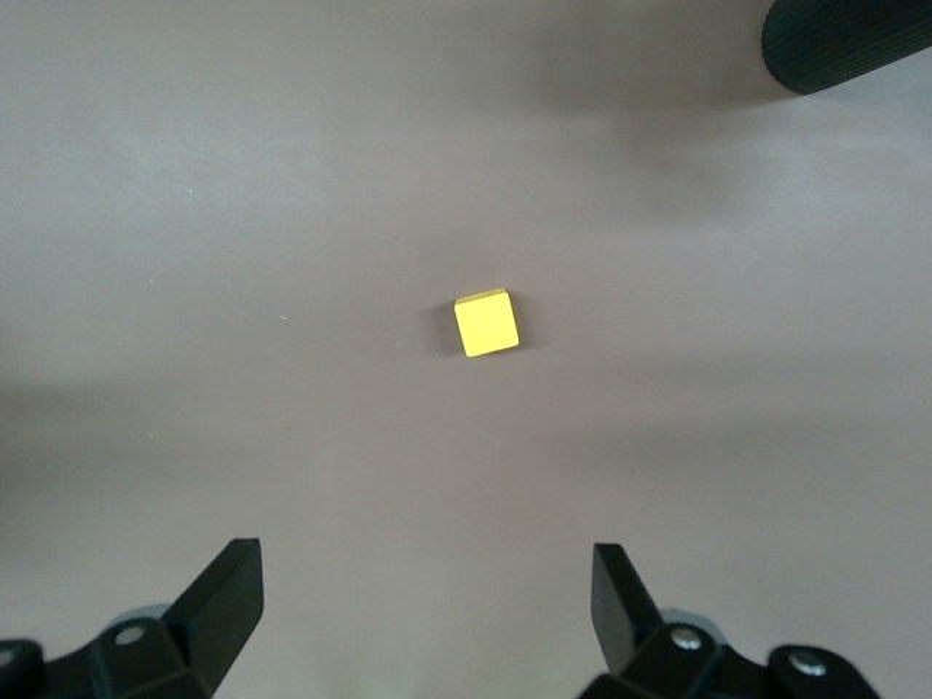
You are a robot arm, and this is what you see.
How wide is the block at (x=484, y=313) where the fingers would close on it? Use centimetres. 4.9 centimetres.
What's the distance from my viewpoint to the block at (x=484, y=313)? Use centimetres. 50.4 centimetres.
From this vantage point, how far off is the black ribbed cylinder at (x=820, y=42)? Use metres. 0.433 metres.
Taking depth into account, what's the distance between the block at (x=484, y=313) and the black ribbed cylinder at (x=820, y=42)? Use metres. 0.339 metres.
